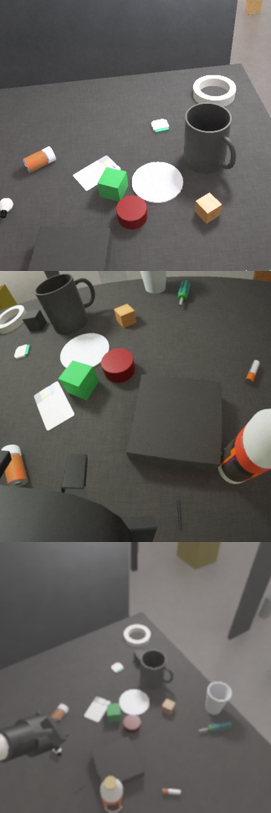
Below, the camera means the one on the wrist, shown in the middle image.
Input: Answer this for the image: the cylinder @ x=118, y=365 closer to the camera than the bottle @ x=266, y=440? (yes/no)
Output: No
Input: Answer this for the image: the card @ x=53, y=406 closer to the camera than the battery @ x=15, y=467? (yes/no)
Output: No
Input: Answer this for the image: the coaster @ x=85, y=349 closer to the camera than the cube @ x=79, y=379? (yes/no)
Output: No
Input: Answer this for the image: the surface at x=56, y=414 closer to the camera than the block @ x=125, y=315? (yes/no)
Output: Yes
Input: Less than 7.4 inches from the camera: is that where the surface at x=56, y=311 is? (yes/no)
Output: No
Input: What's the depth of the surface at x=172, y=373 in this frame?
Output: 35.4 centimetres
